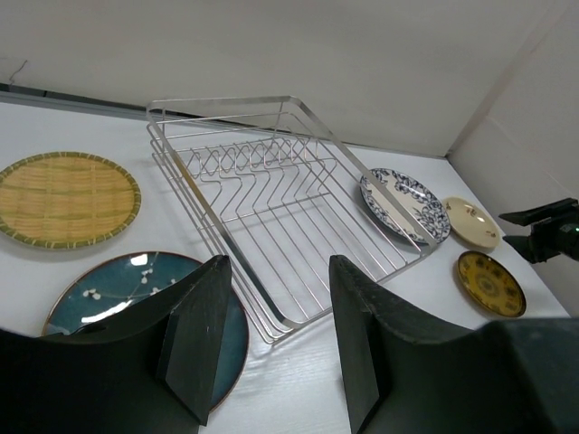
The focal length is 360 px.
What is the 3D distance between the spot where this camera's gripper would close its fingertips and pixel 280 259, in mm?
414

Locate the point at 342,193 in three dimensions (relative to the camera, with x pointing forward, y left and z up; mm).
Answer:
(731, -104, 58)

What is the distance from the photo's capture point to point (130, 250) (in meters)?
0.48

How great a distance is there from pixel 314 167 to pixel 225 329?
17.13 inches

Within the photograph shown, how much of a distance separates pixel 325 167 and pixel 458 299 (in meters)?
0.37

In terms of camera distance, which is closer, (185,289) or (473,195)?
(185,289)

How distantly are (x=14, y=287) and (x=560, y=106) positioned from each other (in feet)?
3.46

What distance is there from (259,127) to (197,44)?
8.16 inches

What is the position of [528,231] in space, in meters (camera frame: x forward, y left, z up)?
(0.821, -0.555, -0.021)

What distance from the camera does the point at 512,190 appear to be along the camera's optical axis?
0.89 m

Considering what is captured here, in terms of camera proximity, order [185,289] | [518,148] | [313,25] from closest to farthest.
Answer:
[185,289] < [313,25] < [518,148]

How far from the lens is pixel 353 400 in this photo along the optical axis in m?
0.10

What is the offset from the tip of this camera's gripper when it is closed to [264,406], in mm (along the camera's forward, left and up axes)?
(258, 26, -197)

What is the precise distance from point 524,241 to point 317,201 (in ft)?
1.35

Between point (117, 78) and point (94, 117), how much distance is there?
8.5cm

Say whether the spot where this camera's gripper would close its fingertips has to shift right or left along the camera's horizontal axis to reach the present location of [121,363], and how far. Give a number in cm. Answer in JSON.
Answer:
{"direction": "left", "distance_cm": 2.2}

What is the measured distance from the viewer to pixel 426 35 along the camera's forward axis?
2.461 ft

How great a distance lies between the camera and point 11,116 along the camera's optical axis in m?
0.56

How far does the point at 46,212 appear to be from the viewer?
462mm

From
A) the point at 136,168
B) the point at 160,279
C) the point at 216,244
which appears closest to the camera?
the point at 160,279

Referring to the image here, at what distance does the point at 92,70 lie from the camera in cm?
61.6

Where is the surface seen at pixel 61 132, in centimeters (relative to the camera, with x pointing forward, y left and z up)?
(57.5, 37.9, 14.7)

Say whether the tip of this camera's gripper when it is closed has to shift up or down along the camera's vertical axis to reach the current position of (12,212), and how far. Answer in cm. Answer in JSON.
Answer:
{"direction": "up", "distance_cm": 2.9}

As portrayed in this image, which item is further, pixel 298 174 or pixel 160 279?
pixel 298 174

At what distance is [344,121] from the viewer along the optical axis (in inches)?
33.98

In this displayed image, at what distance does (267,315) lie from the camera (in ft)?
1.58

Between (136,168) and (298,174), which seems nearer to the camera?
(136,168)
